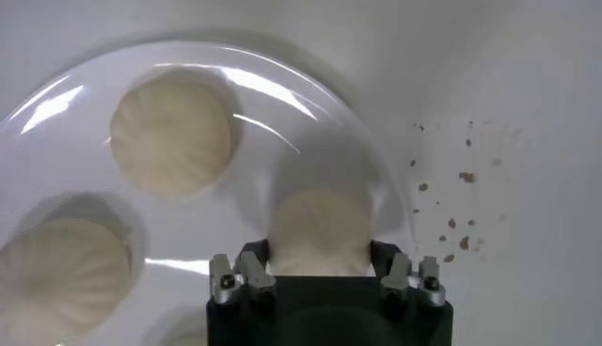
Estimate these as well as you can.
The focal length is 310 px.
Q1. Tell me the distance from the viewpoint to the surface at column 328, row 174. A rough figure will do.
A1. About 25 centimeters.

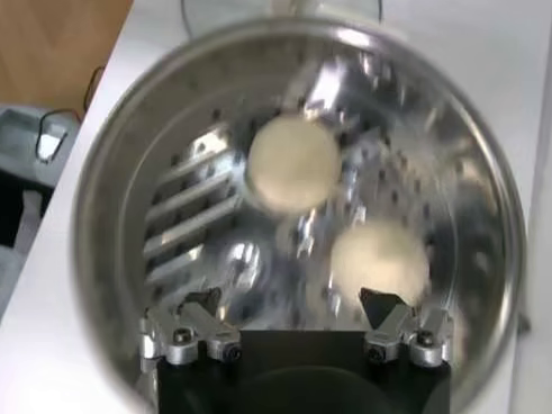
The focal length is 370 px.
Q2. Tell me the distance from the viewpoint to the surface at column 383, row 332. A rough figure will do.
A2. About 16 centimeters.

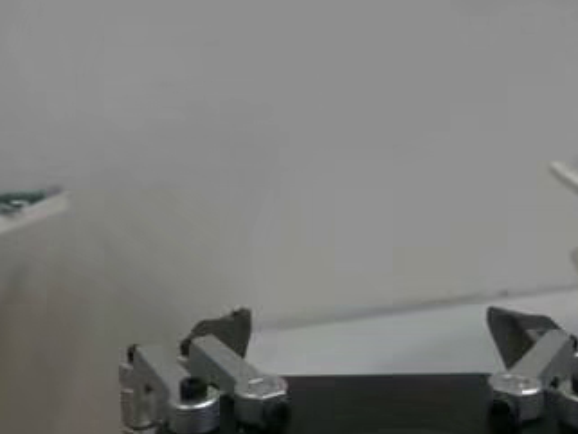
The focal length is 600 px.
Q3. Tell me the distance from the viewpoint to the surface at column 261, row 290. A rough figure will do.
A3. About 73 centimeters.

